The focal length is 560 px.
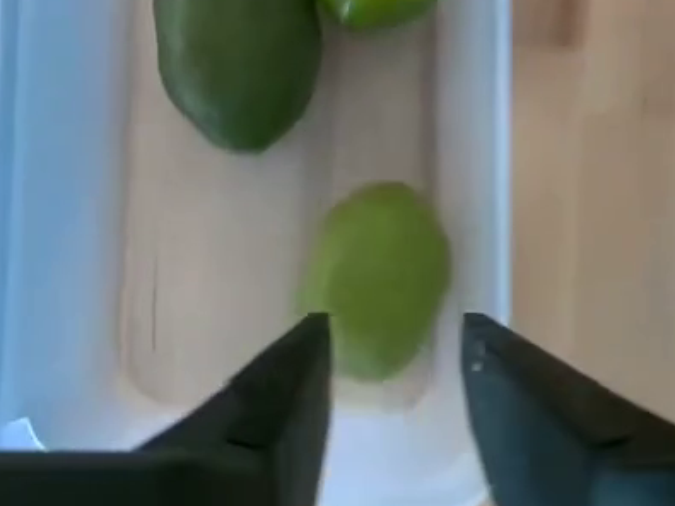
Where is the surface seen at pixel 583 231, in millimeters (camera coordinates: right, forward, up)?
(83, 185, 7)

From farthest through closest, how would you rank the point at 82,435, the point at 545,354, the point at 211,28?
1. the point at 82,435
2. the point at 211,28
3. the point at 545,354

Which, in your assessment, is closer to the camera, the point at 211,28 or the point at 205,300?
the point at 211,28

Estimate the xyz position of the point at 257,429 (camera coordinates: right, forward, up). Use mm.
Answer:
(-9, 62, -20)

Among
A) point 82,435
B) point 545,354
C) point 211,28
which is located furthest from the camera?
point 82,435

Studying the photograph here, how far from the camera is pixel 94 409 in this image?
0.606 ft

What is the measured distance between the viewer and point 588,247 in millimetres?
184

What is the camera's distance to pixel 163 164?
189mm

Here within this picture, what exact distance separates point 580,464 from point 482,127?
0.144 meters

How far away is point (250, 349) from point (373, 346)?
2.03 inches

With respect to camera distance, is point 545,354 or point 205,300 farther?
point 205,300

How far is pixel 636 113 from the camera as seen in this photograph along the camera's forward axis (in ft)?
0.606

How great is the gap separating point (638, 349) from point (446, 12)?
132mm

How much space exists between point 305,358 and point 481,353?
0.096ft

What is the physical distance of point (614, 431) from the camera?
0.199 ft

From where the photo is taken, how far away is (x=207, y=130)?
0.161 m

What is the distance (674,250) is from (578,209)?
35mm

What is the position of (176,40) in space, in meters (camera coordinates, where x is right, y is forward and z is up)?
(-0.042, 0.146, 0.056)

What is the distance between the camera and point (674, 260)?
0.600 ft

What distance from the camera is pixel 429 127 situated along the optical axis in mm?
188

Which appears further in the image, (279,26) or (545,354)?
(279,26)

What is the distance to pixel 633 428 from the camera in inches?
2.42
